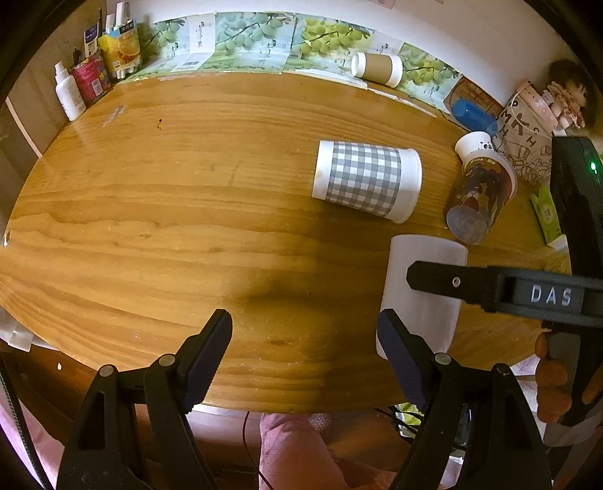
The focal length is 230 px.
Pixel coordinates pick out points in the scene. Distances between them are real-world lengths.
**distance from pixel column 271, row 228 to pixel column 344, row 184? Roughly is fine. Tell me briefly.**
Close to 7 cm.

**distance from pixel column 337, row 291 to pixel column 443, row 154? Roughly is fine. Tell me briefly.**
Close to 29 cm.

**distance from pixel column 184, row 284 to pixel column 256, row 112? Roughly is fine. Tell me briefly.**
Close to 22 cm.

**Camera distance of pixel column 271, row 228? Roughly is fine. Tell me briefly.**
About 19 cm from the camera.

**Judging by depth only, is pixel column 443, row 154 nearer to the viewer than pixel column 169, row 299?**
no

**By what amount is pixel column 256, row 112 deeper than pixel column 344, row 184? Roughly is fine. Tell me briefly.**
Estimated 8 cm.

